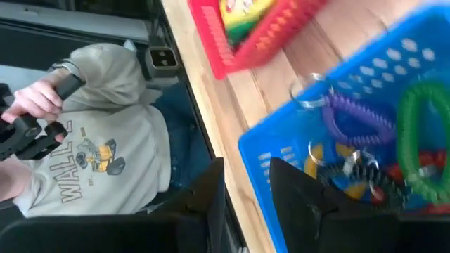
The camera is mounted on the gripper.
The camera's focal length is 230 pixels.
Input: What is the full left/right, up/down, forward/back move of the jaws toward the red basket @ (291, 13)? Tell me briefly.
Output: Roughly 3 cm right, 8 cm up and 9 cm forward.
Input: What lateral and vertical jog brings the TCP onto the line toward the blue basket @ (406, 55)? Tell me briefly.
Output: The offset is 8 cm right and 5 cm up.
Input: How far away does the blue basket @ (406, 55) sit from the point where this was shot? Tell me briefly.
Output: Around 12 cm.
